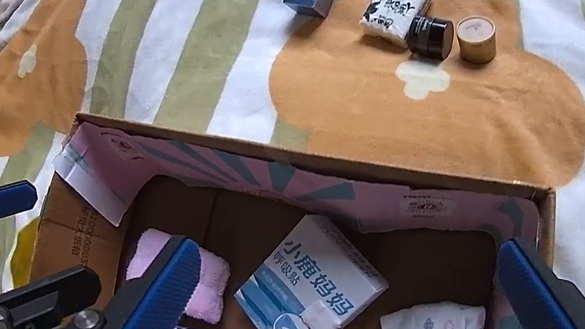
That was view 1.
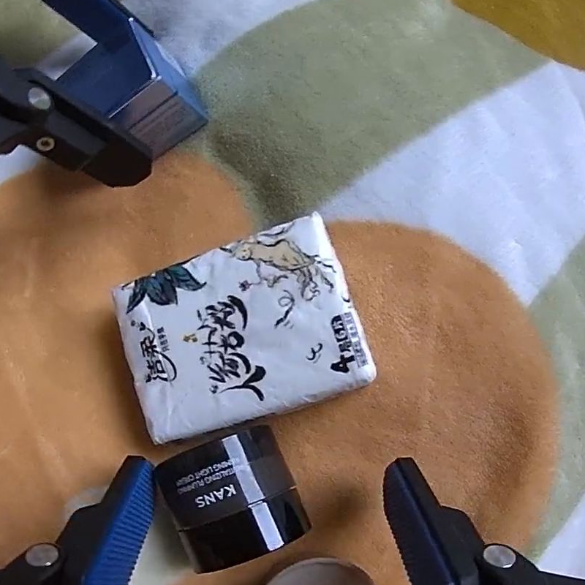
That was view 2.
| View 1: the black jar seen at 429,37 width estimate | 1.6 inches. |
